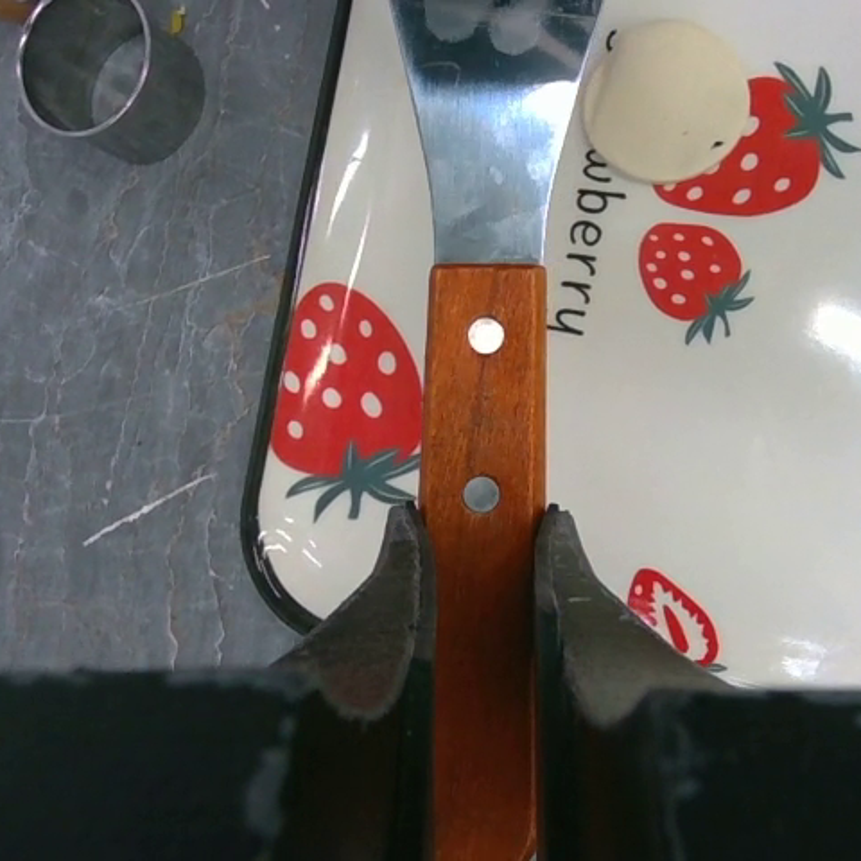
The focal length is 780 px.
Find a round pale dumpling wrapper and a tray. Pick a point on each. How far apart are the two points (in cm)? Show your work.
Round pale dumpling wrapper: pixel (664, 90), depth ≈ 26.1 cm
Tray: pixel (833, 323), depth ≈ 25.1 cm
Difference across the image ≈ 9.6 cm
Depth difference = 26.1 − 25.1 = 1.0 cm
Straight-line distance = √(difference across the image² + depth difference²) = √(9.6² + 1.0²) = 9.7 cm
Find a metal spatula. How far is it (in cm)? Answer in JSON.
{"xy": [490, 467], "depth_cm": 13.5}
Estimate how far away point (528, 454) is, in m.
0.136
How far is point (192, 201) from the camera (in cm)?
31.3
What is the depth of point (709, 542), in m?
0.258
